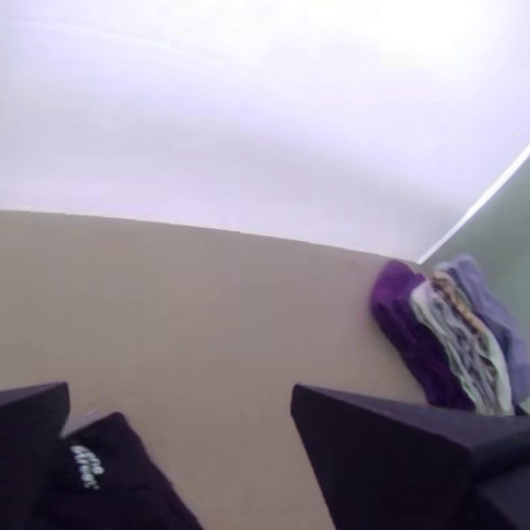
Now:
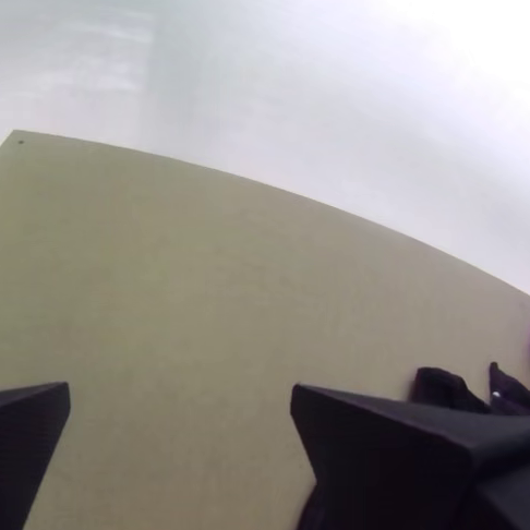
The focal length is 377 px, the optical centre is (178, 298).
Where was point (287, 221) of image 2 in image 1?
[66, 249]
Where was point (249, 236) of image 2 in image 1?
[27, 274]
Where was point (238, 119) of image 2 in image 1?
[22, 151]
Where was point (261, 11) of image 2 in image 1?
[26, 44]
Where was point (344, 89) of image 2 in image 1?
[119, 101]
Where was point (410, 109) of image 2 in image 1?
[194, 105]
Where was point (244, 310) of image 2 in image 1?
[24, 349]
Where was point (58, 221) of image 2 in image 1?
out of view
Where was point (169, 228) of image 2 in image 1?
out of view
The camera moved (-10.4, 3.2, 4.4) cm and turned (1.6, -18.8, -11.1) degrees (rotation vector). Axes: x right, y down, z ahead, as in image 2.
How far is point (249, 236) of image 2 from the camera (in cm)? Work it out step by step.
Match in image 1: (27, 274)
Lens distortion: too large to triangulate
Depth by eye ≈ 40.2 cm
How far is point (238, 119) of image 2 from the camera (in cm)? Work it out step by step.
Match in image 1: (22, 151)
Lens distortion: too large to triangulate
Depth by eye ≈ 50.4 cm
